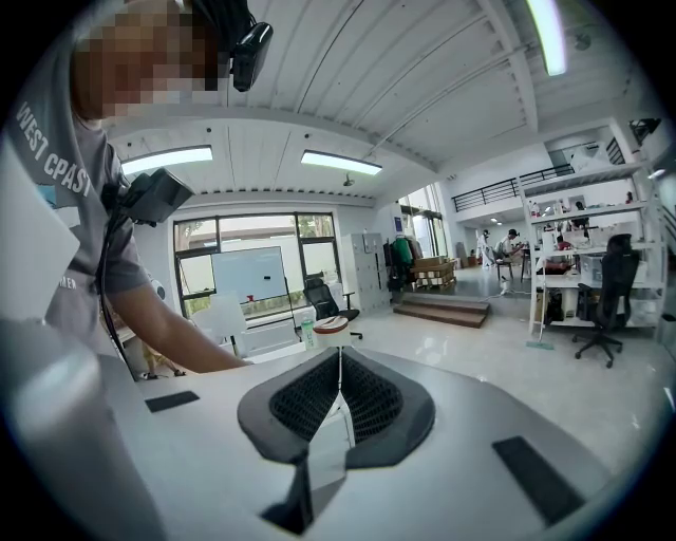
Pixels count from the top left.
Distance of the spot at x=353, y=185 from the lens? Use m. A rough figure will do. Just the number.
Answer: 3.3
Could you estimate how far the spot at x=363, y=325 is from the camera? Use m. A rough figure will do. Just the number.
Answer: 2.9
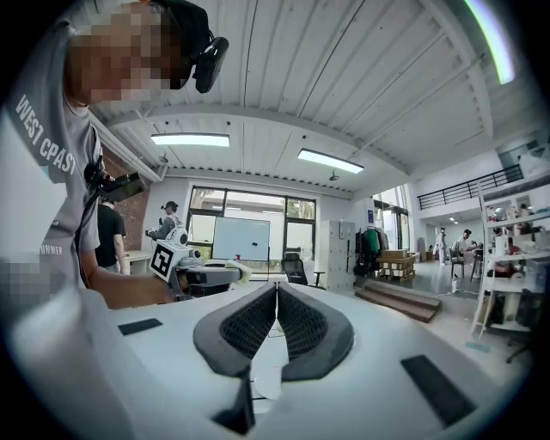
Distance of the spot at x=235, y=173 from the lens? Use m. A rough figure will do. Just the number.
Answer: 3.1
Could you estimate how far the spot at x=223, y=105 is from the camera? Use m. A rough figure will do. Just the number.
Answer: 1.3
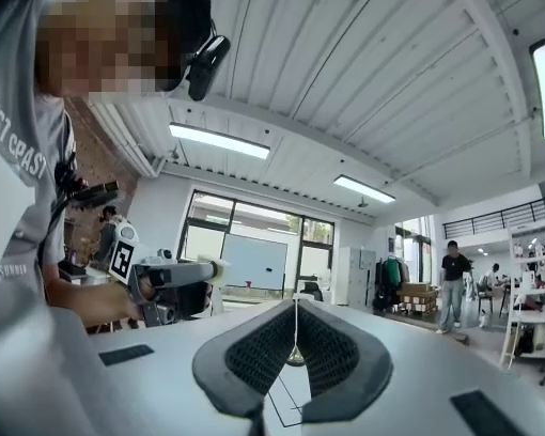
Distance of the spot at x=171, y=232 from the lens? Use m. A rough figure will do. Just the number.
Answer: 3.0
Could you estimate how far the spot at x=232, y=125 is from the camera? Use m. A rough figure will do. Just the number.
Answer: 2.0
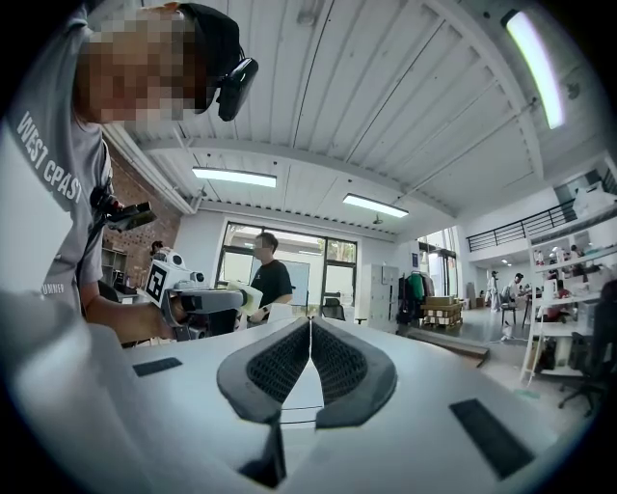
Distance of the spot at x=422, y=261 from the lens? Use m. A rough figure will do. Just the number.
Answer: 4.5
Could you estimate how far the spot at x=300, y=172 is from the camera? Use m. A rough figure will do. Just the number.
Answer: 2.1
